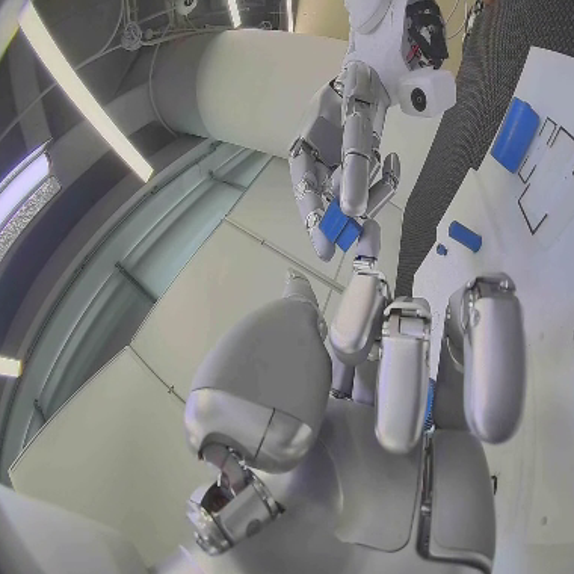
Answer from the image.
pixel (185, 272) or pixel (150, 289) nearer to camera pixel (185, 272)
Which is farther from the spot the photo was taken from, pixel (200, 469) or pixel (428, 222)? pixel (200, 469)
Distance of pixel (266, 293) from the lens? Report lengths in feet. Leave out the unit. 4.1
